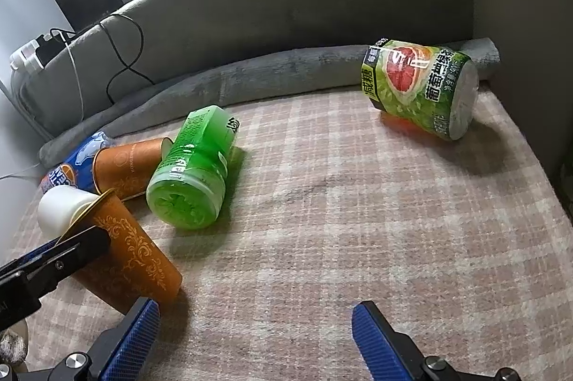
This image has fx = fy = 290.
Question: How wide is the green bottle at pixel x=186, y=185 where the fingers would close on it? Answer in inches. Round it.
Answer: 2 inches

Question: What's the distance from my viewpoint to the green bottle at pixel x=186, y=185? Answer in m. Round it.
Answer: 0.22 metres

